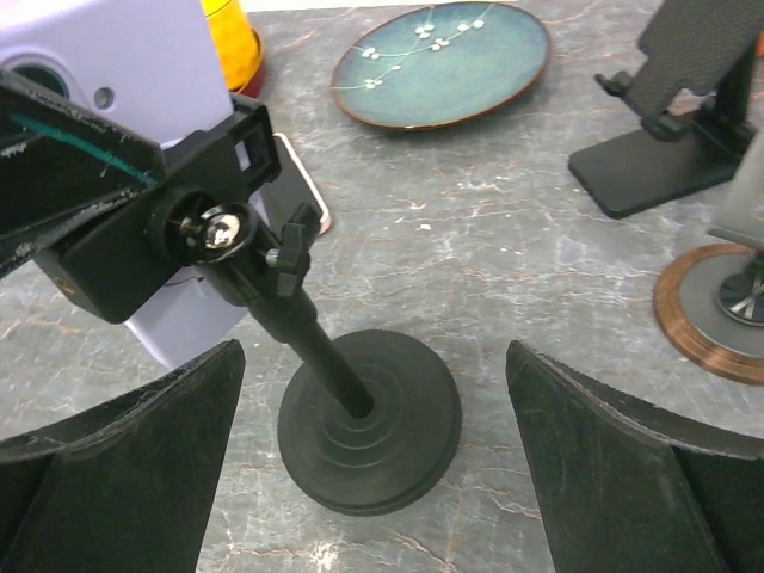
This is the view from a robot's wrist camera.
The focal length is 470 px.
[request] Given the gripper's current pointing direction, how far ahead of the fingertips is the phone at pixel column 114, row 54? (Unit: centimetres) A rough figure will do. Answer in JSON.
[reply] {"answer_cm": 5}
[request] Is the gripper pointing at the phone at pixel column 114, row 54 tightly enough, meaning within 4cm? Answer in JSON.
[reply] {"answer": false}
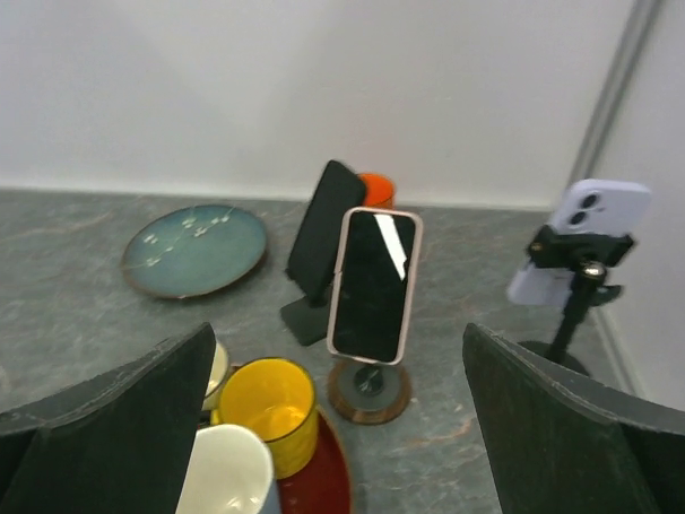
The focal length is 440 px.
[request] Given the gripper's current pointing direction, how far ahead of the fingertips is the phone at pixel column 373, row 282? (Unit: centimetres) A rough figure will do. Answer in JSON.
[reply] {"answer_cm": 19}
